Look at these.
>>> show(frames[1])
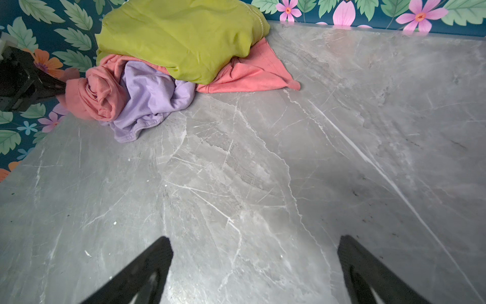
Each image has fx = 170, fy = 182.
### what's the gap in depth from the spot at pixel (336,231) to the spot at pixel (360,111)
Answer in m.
0.055

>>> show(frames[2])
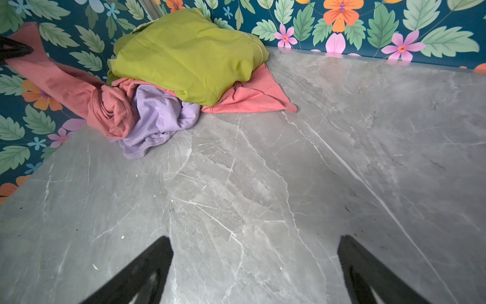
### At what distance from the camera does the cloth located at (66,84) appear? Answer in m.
0.286

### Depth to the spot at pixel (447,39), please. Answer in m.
0.289

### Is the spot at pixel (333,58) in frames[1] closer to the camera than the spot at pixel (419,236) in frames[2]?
no

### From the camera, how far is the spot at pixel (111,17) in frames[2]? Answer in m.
0.515

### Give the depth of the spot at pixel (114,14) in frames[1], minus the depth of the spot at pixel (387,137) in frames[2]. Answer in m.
0.044

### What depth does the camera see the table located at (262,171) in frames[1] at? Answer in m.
0.246

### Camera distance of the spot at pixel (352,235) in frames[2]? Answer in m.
0.212

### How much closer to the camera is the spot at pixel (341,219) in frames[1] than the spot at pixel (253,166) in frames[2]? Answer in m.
0.090

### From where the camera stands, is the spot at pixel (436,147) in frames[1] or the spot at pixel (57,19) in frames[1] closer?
spot at pixel (436,147) in frames[1]

